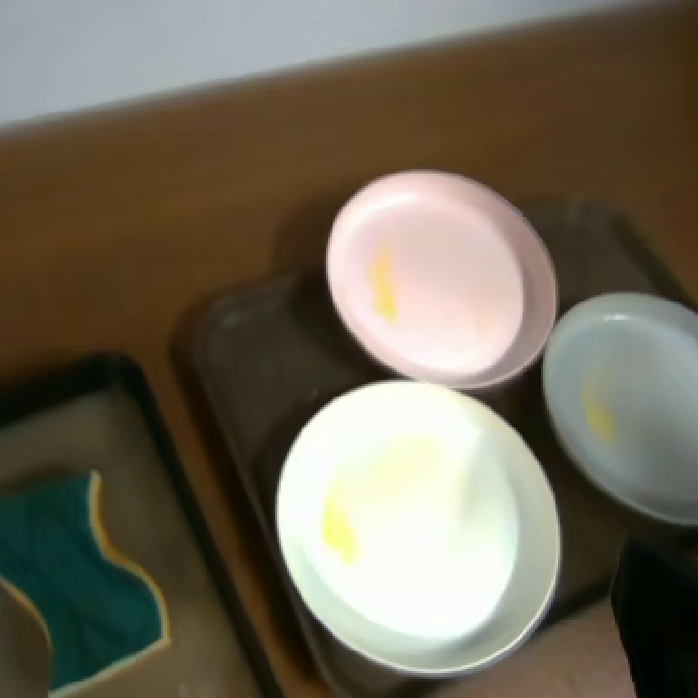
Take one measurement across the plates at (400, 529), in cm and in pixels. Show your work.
Actual span ≈ 19.5 cm
Opposite edges: (278, 529), (559, 529)
Span in the image = 559 − 278 = 281 px
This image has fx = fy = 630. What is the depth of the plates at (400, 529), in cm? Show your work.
Depth = focal length × actual span / span in the image = 630 × 19.5 / 281 = 43.7 cm
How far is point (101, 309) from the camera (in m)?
0.474
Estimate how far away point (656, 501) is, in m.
0.454
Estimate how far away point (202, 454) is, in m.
0.430
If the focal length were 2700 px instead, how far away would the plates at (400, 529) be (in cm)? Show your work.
Depth = focal length × actual span / span in the image = 2700 × 19.5 / 281 = 187.4 cm
